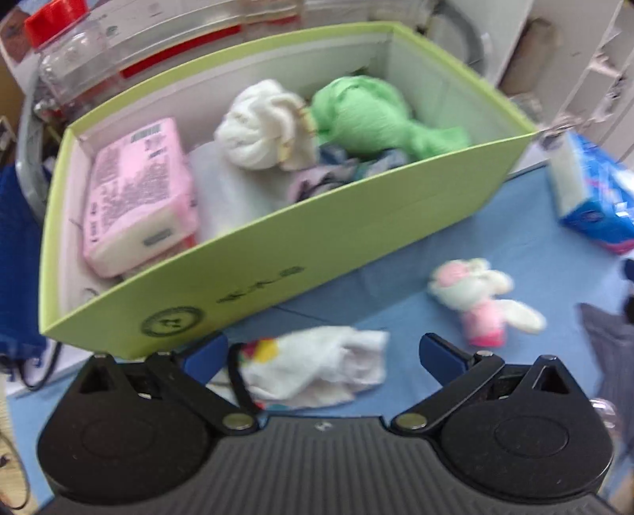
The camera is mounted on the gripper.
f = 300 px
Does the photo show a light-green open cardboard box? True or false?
true
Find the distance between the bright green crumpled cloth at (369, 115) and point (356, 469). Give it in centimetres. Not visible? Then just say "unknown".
18 centimetres
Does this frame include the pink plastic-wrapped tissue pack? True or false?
true
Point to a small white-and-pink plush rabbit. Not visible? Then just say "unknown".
(484, 303)
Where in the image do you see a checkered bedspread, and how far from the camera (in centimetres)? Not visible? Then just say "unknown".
unknown
